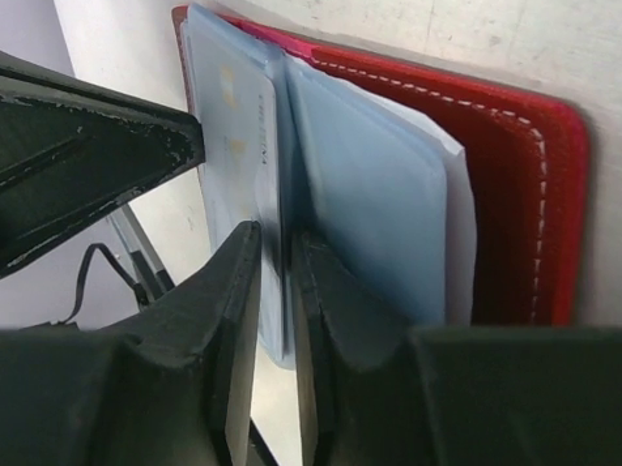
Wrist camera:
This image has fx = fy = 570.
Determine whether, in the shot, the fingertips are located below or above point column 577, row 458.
above

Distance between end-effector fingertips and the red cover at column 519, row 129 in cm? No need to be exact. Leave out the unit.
8

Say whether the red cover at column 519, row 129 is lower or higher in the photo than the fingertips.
higher

